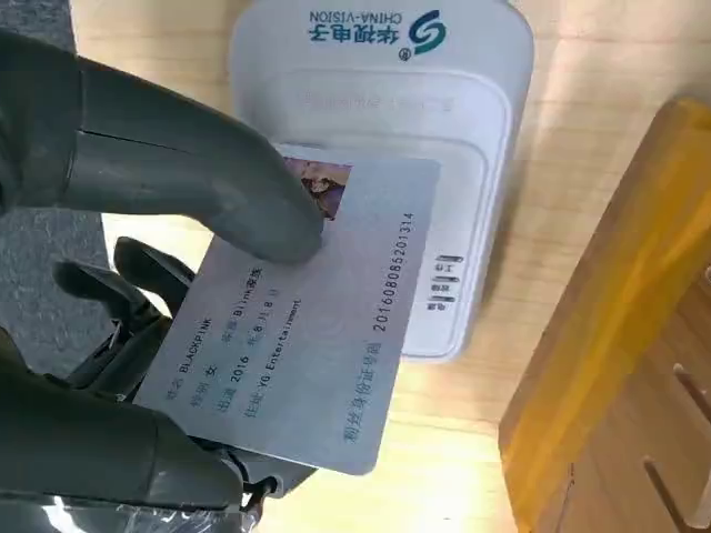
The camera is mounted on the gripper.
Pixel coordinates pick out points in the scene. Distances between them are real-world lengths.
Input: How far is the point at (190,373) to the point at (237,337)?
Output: ~1.4 cm
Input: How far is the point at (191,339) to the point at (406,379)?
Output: ~19.8 cm
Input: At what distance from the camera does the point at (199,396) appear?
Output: Roughly 10.9 cm from the viewpoint.
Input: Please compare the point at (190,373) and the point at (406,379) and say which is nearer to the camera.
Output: The point at (190,373), by the look of it.
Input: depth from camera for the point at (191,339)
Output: 11.7 cm.
